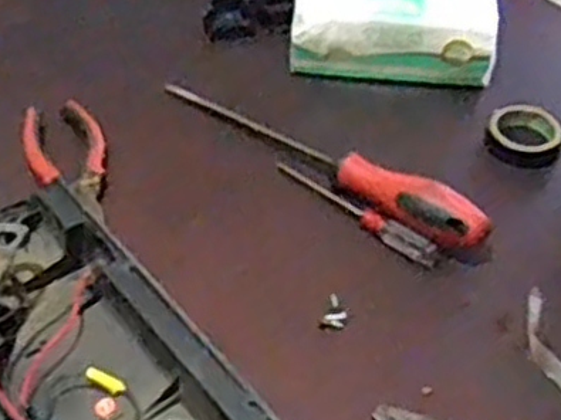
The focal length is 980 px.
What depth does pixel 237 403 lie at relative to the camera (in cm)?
43.0

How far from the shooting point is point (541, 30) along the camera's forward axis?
80.7 cm

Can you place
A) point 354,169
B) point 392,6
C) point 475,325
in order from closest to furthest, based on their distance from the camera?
1. point 475,325
2. point 354,169
3. point 392,6

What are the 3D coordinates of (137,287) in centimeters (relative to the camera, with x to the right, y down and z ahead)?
(-7.0, 3.8, 47.8)

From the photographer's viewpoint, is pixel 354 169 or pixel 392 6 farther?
pixel 392 6

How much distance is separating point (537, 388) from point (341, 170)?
0.176 metres

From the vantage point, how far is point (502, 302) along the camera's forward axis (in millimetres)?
543

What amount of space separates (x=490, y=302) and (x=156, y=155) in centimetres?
24.1

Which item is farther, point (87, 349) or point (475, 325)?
point (475, 325)

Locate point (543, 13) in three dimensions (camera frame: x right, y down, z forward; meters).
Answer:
(0.218, -0.163, 0.799)

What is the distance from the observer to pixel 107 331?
1.576 feet

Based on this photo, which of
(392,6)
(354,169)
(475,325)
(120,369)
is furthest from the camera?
(392,6)

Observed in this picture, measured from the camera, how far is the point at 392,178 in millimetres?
587

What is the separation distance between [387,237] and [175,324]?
17.0cm

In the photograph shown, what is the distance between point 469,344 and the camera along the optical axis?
535 millimetres

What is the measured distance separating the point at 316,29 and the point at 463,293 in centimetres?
23.2

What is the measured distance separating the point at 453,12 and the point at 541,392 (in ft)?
0.956

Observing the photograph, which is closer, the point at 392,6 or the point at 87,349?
the point at 87,349

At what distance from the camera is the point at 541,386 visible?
0.517 meters

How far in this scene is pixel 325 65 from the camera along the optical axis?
706 millimetres

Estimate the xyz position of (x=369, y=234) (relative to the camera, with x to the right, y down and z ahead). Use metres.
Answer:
(0.054, 0.015, 0.589)

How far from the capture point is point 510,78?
2.772 feet

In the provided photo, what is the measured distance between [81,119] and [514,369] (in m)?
0.321
